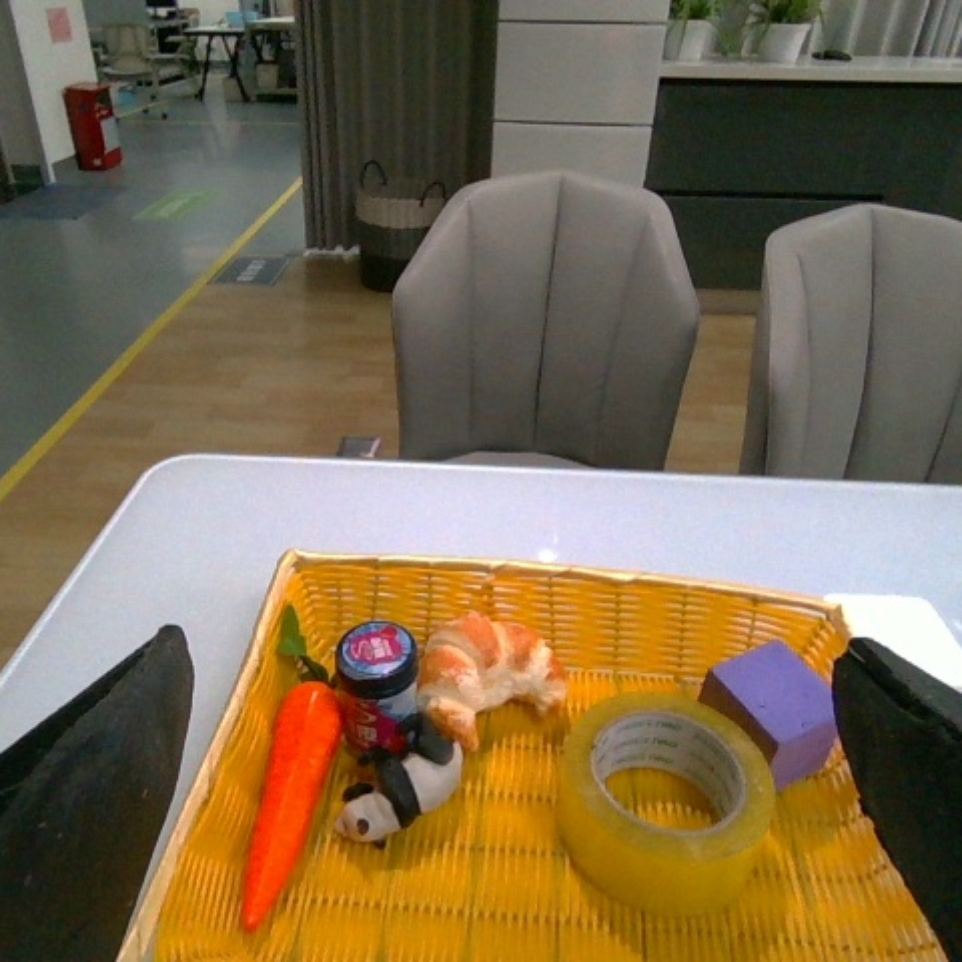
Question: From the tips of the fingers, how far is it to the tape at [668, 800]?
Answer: Estimated at 41.6 centimeters.

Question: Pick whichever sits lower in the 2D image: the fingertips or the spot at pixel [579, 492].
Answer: In the 2D image, the fingertips appear lower than the spot at pixel [579, 492].

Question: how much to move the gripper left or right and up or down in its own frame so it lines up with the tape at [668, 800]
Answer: Shift 12.9 centimeters right and 31.9 centimeters down.

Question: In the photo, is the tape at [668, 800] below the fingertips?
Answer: Yes.

